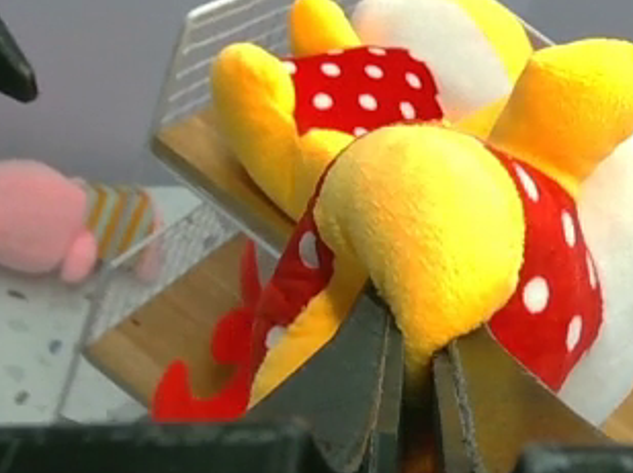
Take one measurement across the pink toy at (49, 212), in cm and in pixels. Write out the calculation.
True size ≈ 9.5 cm
Edge pixels: (34, 272), (59, 173)
Size in pixels = sqrt((59 - 34)^2 + (272 - 173)^2) = 102 px
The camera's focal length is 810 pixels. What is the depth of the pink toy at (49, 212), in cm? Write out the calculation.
Depth = focal length * true size / size in pixels = 810 * 9.5 / 102 = 75.4 cm
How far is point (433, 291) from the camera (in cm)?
11.2
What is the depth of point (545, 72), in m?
0.180
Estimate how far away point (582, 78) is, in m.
0.178
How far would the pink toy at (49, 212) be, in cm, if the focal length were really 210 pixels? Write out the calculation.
Depth = focal length * true size / size in pixels = 210 * 9.5 / 102 = 19.6 cm
